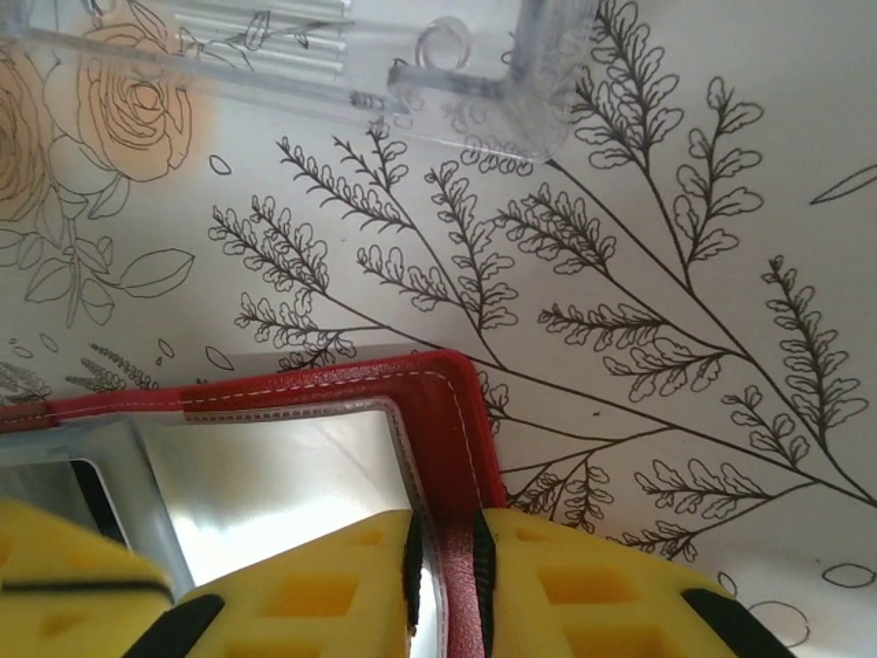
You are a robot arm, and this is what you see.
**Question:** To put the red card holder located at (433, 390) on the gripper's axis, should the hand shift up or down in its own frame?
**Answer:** up

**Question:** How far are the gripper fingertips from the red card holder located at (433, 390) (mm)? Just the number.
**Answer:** 26

